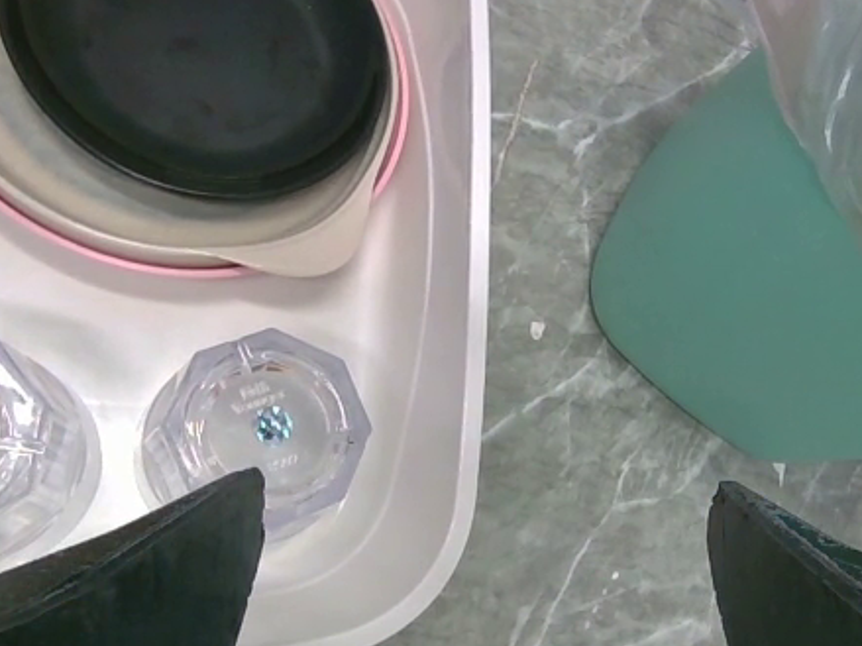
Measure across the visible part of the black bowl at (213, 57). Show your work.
Actual span ≈ 14.5 cm
Edges: (14, 62), (387, 62)
Span in the image = 387 − 14 = 373 px
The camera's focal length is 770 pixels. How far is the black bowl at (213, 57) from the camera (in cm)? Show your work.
Depth = focal length × actual span ÷ span in the image = 770 × 14.5 ÷ 373 = 29.9 cm
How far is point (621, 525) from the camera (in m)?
0.410
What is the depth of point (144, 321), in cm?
32.0
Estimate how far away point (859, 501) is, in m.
0.489
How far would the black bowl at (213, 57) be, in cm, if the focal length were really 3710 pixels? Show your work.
Depth = focal length × actual span ÷ span in the image = 3710 × 14.5 ÷ 373 = 144.2 cm
